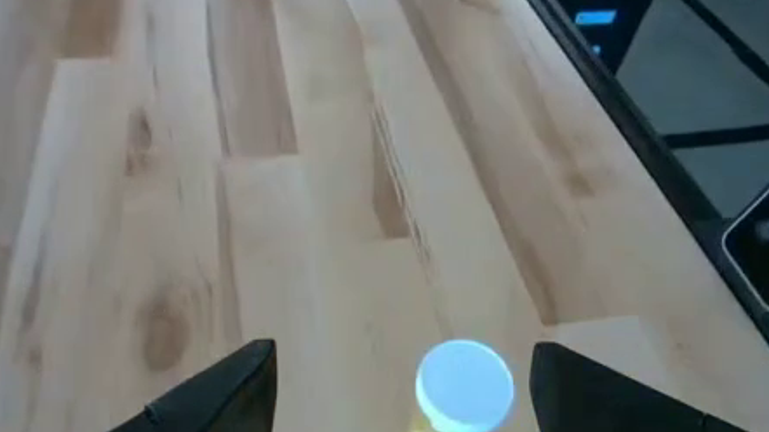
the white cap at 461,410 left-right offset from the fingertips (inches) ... 0.6 to the right
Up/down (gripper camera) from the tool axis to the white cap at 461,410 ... down
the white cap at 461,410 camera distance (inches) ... 5.9
